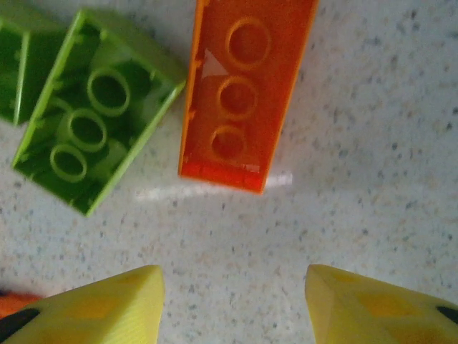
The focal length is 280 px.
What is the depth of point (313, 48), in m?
0.089
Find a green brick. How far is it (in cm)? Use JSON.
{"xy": [113, 82], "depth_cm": 8.8}
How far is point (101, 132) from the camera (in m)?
0.094
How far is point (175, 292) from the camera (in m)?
0.156
